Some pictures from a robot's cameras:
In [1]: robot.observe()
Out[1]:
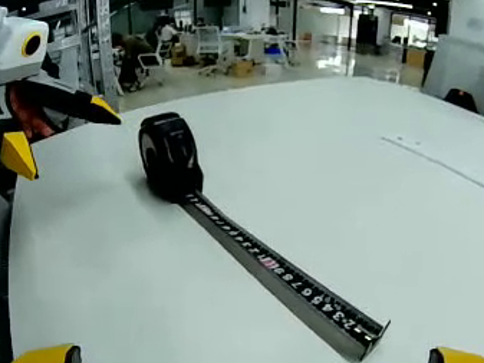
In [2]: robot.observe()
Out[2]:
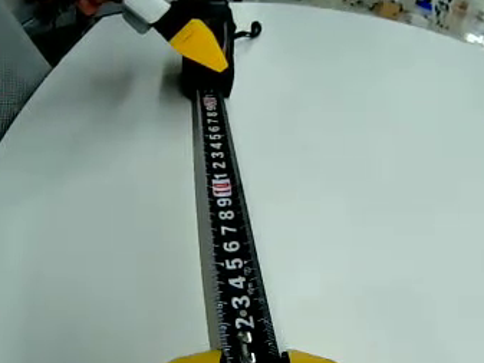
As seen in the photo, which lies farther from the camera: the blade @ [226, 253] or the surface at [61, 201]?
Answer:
the surface at [61, 201]
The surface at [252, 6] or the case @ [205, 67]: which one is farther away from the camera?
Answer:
the surface at [252, 6]
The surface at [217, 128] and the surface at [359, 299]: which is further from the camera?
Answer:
the surface at [217, 128]
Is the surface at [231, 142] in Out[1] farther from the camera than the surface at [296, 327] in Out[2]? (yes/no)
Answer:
yes
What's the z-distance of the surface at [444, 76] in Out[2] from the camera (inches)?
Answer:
14.8 inches
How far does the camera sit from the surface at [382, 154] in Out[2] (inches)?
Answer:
9.0 inches
